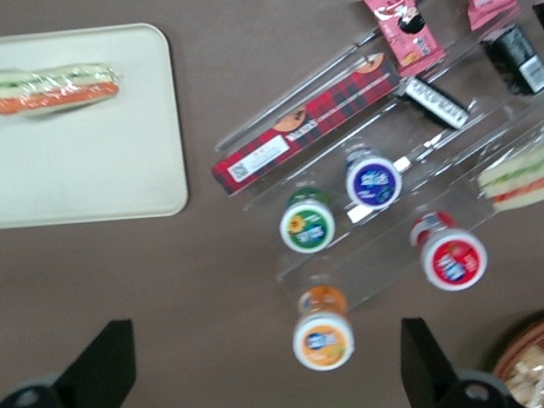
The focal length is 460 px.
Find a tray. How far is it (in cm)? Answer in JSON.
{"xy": [59, 168], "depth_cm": 64.8}
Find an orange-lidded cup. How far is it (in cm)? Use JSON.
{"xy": [323, 335], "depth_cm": 42.8}
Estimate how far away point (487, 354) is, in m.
0.680
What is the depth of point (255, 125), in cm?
62.5
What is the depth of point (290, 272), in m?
0.658
